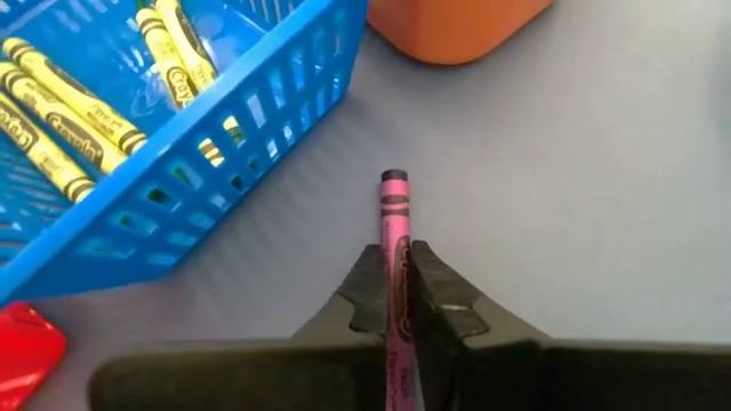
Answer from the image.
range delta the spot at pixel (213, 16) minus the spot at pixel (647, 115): 0.8 inches
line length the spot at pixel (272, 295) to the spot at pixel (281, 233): 0.6 inches
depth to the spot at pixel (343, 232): 3.8 inches
